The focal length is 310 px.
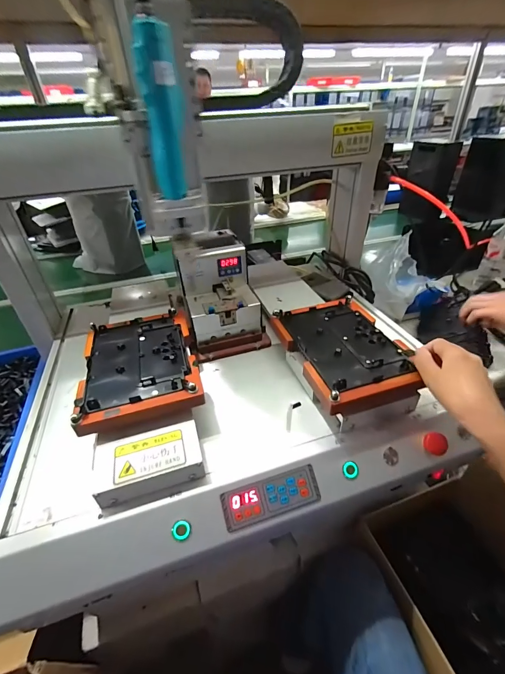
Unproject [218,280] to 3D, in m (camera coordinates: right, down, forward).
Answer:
(-0.063, -0.103, 0.569)

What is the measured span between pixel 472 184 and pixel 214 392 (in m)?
1.748

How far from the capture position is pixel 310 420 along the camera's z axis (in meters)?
0.432

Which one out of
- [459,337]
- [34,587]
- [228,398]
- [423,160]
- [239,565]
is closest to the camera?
[34,587]

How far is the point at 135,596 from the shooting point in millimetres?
550

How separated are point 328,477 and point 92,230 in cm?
119.1

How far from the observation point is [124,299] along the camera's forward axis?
667 millimetres

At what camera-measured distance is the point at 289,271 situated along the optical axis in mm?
762

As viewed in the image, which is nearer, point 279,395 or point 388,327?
point 279,395

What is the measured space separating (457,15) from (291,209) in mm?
971

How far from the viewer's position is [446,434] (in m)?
0.418

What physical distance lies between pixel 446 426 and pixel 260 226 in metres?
1.350

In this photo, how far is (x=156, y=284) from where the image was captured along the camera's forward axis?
0.709m

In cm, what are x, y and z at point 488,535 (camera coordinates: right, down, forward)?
(41.1, 34.5, 54.1)

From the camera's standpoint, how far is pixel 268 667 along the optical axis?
2.354ft

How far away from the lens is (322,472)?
388 mm

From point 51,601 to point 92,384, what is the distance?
23.3cm

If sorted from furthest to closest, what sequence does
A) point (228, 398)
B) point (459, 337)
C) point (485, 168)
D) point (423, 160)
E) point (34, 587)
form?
point (423, 160) > point (485, 168) > point (459, 337) > point (228, 398) > point (34, 587)

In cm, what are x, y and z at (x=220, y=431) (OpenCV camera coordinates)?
(-4.3, 12.9, 42.3)

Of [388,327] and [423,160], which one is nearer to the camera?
[388,327]

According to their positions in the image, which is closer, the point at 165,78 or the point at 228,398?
the point at 165,78

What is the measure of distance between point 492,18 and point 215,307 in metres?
1.662

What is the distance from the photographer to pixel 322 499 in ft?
1.240
